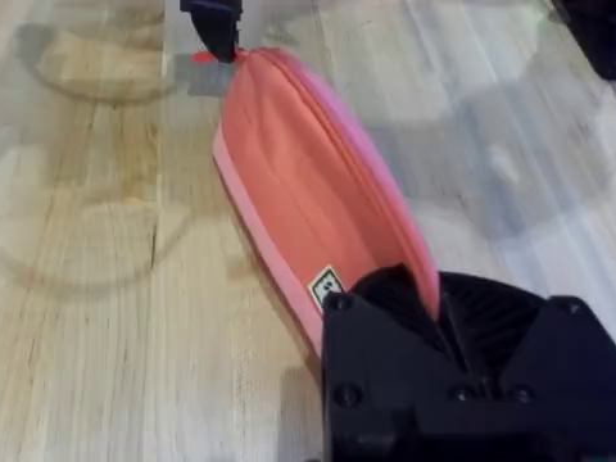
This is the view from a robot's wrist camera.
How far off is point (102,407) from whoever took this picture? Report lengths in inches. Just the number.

9.6

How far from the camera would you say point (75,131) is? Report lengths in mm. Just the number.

336

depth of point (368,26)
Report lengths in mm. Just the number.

425

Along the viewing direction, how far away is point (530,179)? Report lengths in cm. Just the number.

34.7

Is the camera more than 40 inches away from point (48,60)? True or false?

false

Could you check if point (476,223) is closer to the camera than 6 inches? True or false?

false

